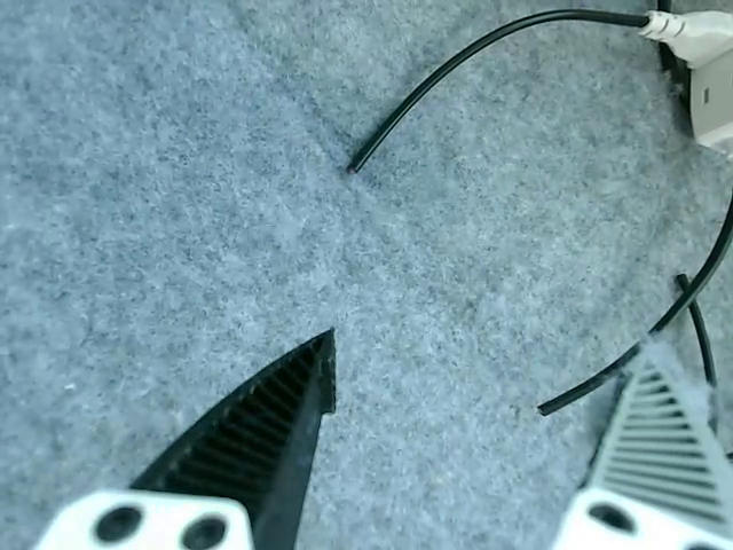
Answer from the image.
pixel (111,350) observed depth: 0.14m
foreground pick, pixel (235,330) vs pixel (649,174): Pixel (235,330)
pixel (424,126) depth value: 0.18m
line length pixel (111,350) to pixel (235,330): 0.03m
camera-to-pixel (254,65) distance: 0.16m
pixel (352,472) depth from viewpoint: 0.16m
depth to pixel (280,143): 0.16m
